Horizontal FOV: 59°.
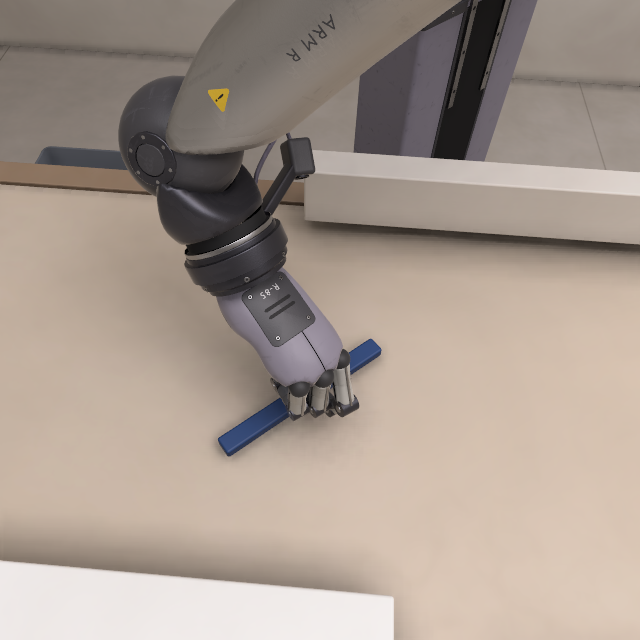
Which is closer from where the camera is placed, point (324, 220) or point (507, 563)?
point (507, 563)

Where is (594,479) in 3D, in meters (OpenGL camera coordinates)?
(0.203, -0.118, -0.414)

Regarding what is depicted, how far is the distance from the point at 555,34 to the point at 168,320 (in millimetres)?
1946

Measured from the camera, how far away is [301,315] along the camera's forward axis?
354 mm

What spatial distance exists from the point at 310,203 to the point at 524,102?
5.744 feet

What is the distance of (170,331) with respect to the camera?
1.573 ft

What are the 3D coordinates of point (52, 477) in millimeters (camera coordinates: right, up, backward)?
(-194, -114, -407)

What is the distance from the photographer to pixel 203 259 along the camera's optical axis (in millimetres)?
327

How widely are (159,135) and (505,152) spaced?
1.725 metres

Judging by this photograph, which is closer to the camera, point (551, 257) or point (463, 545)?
point (463, 545)

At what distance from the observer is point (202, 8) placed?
1.918 metres

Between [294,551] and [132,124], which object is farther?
[294,551]

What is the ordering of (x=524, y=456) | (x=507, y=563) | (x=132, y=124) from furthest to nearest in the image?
(x=524, y=456) > (x=507, y=563) > (x=132, y=124)

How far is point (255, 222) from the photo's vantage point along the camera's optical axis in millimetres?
330

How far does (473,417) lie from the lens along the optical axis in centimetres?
44.0

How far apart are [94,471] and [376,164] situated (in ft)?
1.094

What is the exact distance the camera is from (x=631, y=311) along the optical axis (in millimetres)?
501

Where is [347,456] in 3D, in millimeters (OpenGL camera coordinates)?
(21, -102, -421)

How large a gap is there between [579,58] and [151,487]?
213.1cm

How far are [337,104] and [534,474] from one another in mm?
1745

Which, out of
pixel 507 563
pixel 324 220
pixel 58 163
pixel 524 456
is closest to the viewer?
pixel 507 563

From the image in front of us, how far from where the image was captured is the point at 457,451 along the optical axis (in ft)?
1.393

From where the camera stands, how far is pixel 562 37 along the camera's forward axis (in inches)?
74.94
